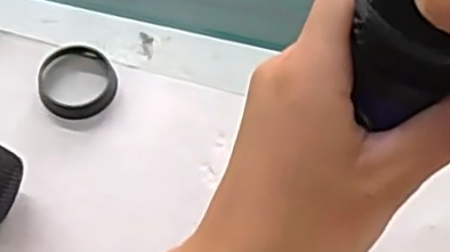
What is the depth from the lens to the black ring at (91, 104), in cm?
41.5
